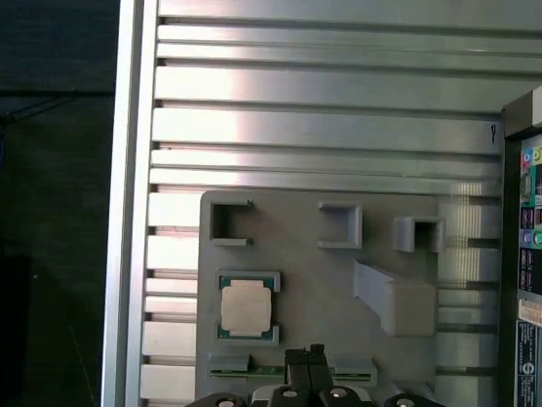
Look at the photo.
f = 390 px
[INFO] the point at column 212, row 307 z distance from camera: 13.8 inches
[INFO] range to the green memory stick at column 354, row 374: 12.7 inches
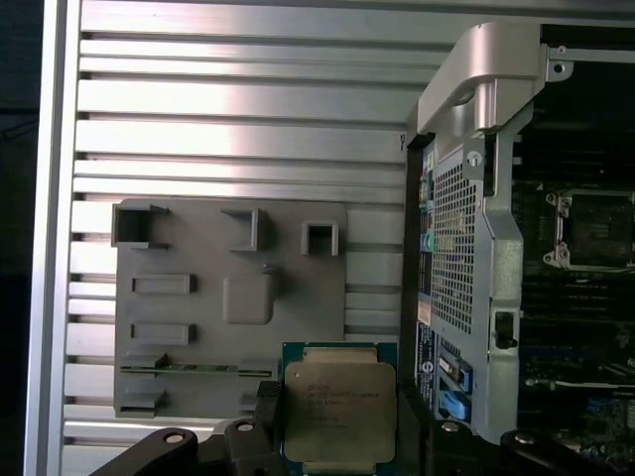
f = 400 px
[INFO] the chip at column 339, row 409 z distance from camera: 5.9 inches
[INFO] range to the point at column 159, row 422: 14.8 inches
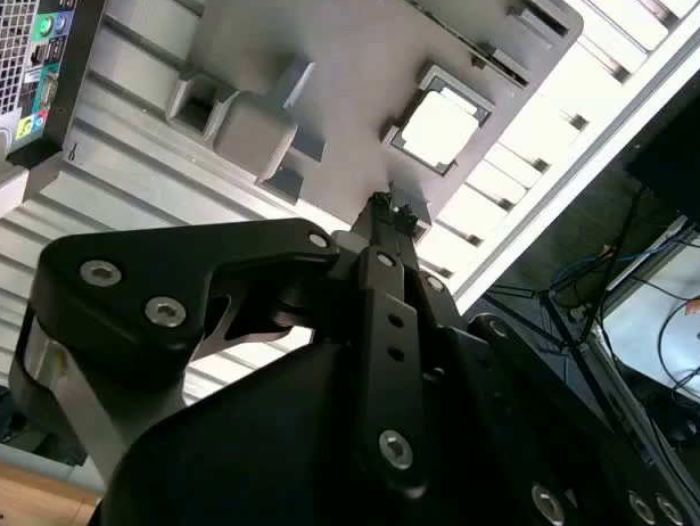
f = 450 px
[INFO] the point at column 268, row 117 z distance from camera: 7.4 inches
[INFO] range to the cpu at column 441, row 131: 12.4 inches
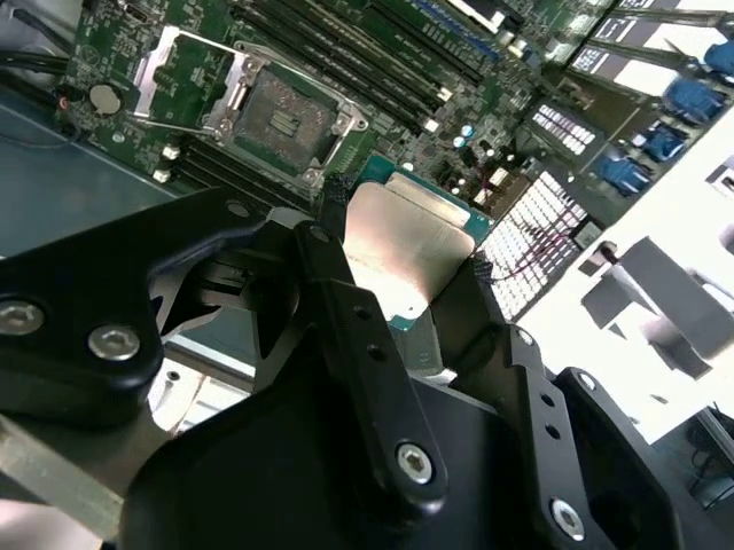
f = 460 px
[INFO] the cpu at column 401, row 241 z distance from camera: 5.7 inches
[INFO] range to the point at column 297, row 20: 11.4 inches
